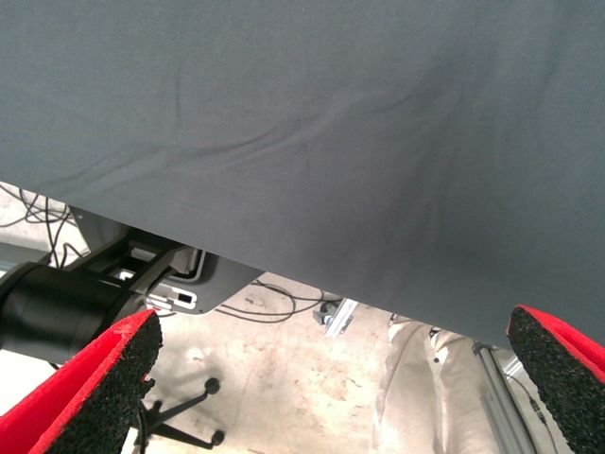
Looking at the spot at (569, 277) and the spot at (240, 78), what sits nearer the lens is the spot at (240, 78).
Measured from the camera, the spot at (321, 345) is 161.2 centimetres away.
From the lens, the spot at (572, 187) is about 20.6 centimetres away.
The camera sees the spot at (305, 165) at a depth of 21.3 centimetres.
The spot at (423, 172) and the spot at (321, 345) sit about 150.1 centimetres from each other.
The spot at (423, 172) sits 20.9 centimetres from the camera.
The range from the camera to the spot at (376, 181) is 21.4 centimetres.
